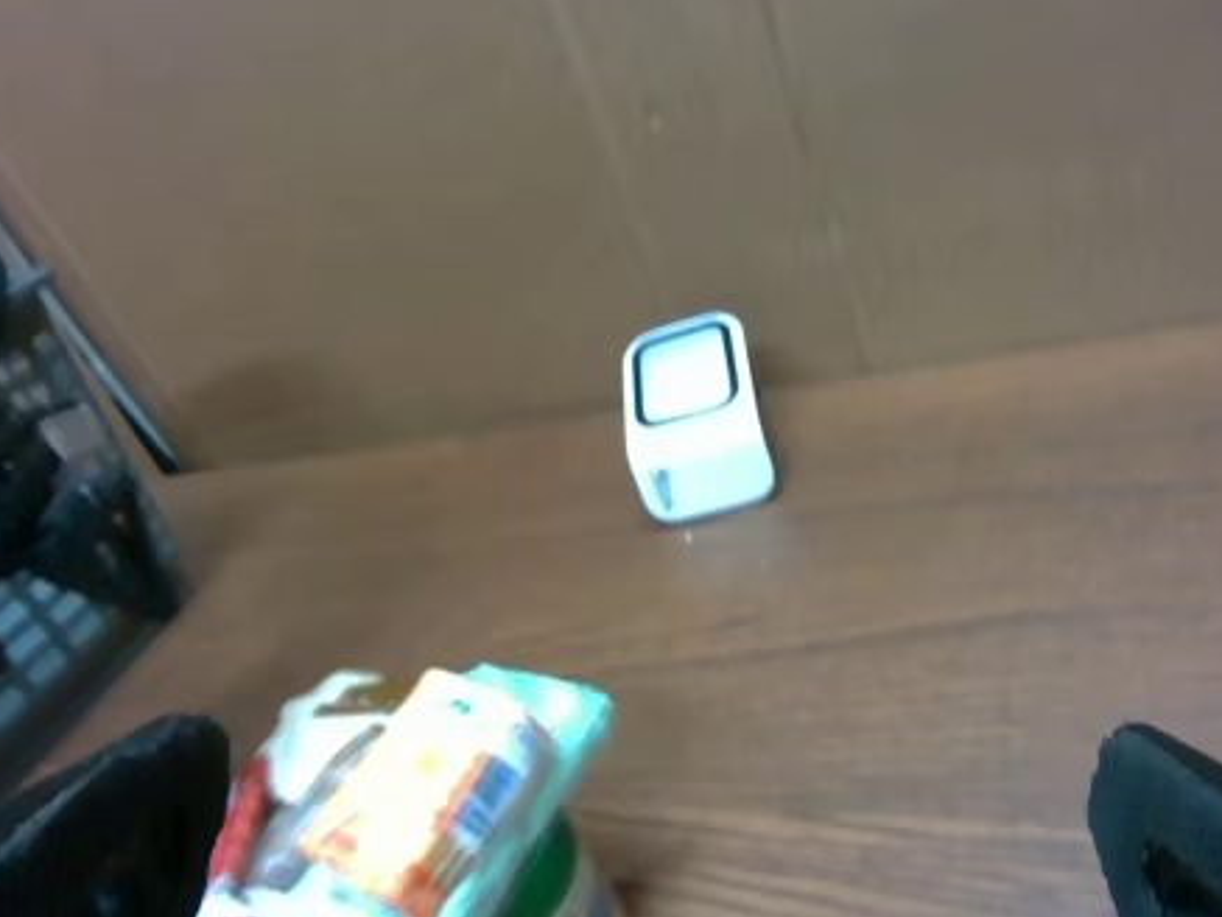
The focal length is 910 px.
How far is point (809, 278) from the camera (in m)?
0.67
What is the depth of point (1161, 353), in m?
0.59
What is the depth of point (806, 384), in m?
0.71
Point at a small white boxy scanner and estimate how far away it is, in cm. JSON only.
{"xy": [700, 451], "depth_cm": 58.3}
